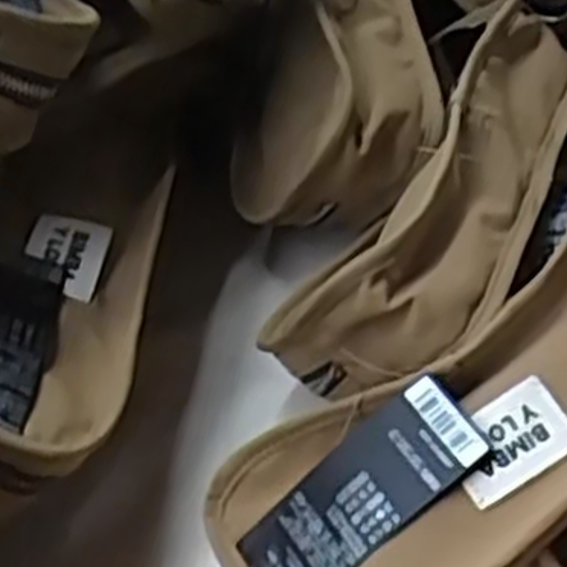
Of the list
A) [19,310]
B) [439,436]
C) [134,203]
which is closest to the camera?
[439,436]

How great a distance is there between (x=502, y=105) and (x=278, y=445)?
16.5 cm

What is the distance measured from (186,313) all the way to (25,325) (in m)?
0.111

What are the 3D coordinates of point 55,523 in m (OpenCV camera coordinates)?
(-0.085, 0.090, 0.428)

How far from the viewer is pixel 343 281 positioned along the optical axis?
36.8 centimetres

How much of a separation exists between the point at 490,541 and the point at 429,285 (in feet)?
0.288

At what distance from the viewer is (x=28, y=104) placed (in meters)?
0.369

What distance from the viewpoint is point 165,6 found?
41.4cm

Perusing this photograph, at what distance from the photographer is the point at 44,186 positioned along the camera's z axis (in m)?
0.423

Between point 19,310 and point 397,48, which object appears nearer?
point 19,310

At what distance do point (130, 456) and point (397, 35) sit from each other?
0.204 m

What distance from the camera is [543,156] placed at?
429 mm

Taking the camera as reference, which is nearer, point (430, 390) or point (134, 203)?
point (430, 390)

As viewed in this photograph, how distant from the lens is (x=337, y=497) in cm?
35.0

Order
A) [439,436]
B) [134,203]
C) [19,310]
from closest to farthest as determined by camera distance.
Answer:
[439,436] → [19,310] → [134,203]

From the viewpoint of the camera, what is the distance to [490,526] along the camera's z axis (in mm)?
329

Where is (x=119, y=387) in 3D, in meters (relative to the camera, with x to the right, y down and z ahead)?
(-0.055, 0.035, 0.380)

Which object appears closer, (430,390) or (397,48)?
(430,390)

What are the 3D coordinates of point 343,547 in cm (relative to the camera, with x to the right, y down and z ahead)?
(1.9, 8.1, 34.2)

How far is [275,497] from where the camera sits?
36.3cm

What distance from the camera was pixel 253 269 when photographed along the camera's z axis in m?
0.494

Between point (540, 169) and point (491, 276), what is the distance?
0.212 ft

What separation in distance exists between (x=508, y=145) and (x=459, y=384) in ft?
0.369
